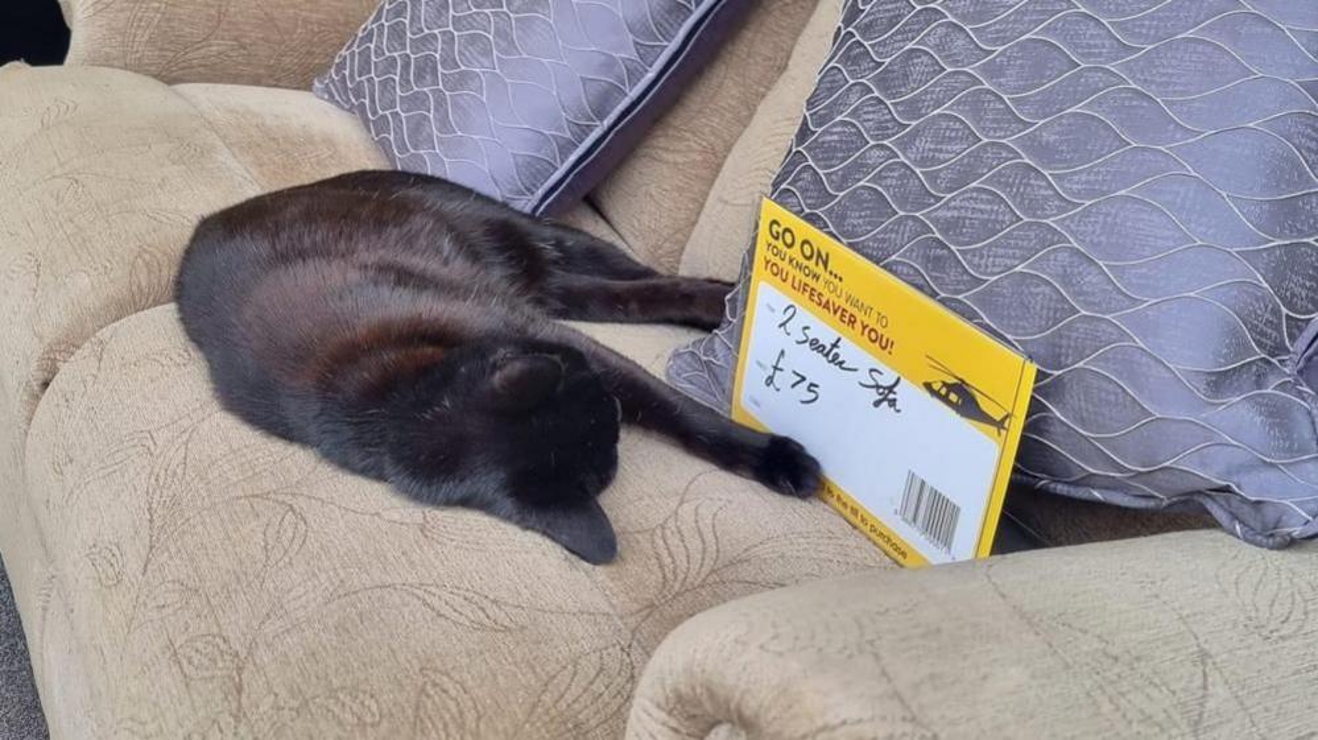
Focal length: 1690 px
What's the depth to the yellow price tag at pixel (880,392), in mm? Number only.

1033

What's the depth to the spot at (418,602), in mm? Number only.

968

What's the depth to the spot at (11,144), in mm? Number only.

1469

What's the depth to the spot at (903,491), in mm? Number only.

1030

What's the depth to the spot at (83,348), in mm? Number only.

1242

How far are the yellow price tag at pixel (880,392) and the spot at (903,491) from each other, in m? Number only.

0.062

